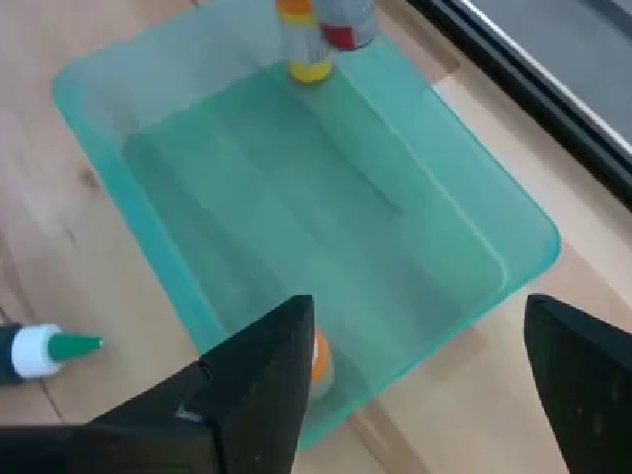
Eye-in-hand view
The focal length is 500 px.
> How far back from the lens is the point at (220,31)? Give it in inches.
Approximately 13 inches.
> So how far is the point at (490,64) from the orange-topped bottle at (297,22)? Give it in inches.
Roughly 6 inches in a straight line.
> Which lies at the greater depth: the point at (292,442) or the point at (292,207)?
The point at (292,207) sits farther back.
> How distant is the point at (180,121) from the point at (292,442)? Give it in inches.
They're about 13 inches apart.
